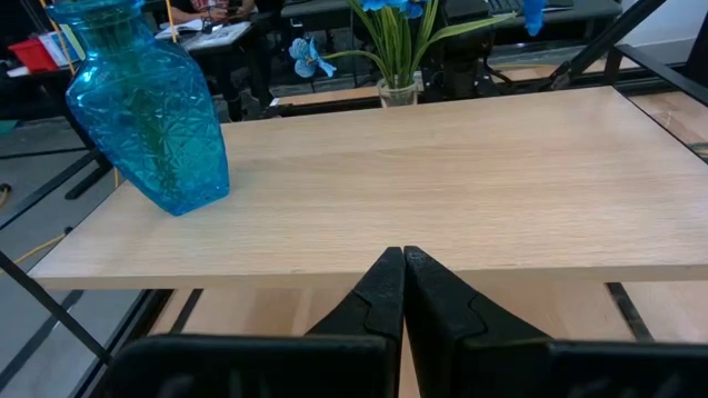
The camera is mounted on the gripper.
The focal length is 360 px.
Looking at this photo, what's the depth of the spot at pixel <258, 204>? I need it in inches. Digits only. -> 9.5
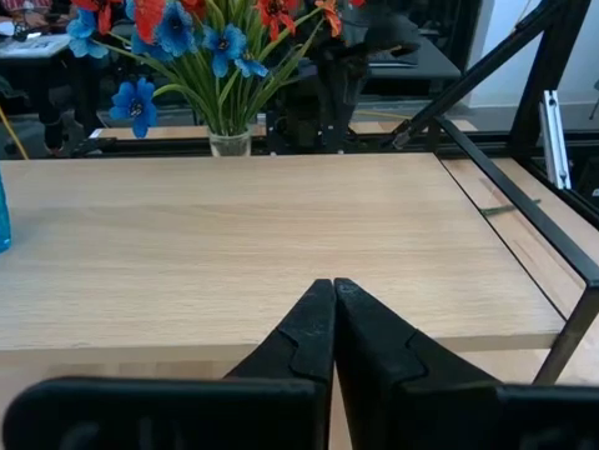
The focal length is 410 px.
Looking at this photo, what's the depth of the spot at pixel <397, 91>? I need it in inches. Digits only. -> 36.1
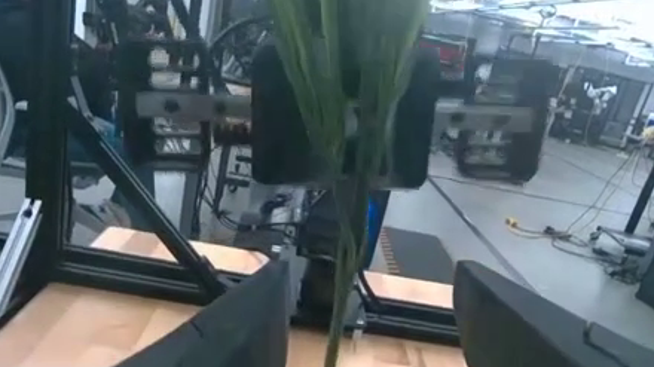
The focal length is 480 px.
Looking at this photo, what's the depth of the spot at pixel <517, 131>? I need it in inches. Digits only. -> 8.7
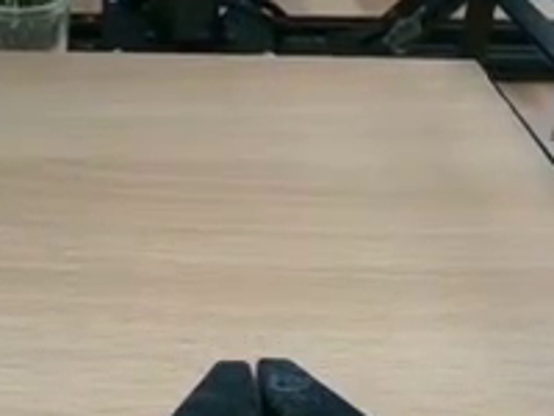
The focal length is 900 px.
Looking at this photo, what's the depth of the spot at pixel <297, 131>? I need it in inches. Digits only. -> 11.9
